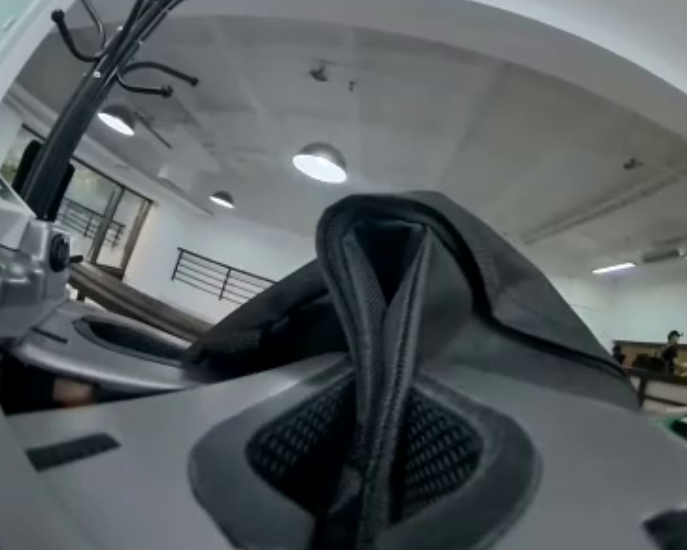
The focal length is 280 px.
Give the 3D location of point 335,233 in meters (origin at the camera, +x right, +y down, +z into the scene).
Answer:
(-0.003, -0.016, 0.113)

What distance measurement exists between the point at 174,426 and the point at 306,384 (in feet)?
0.12

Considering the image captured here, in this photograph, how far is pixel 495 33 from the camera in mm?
682

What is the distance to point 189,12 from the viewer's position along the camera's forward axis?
893 millimetres

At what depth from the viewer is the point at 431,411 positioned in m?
0.08

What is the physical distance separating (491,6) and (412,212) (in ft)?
3.46

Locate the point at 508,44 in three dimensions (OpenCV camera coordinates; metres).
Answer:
(0.588, -0.804, 0.704)

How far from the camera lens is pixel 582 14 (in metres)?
0.56

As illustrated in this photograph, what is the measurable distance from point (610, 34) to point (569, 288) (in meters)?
5.95

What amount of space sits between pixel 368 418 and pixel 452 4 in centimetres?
112.9

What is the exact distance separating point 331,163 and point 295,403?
240.5cm

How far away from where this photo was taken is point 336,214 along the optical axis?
0.374 ft

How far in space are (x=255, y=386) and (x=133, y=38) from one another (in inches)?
23.82

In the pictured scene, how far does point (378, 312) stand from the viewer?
10.4 centimetres

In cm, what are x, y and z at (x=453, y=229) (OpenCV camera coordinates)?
(4.6, -1.8, 11.3)

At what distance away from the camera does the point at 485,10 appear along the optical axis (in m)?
0.61

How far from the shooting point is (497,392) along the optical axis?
0.07m

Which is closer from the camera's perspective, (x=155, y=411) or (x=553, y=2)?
(x=155, y=411)

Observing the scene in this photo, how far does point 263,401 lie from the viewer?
76 mm
